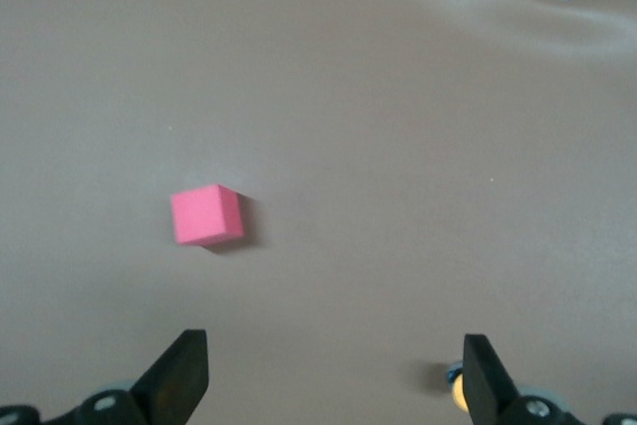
<question>How much space is there between your fingertips and the pink cube @ (206, 213)? Tell me briefly.</question>
<answer>Approximately 38.2 centimetres.</answer>
